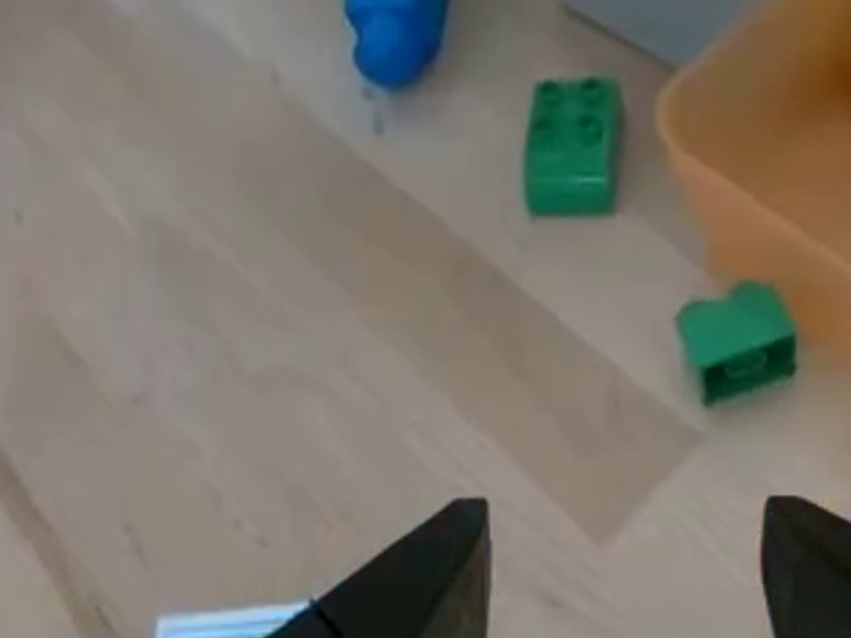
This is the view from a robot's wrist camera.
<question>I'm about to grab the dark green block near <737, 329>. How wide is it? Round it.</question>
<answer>0.03 meters</answer>
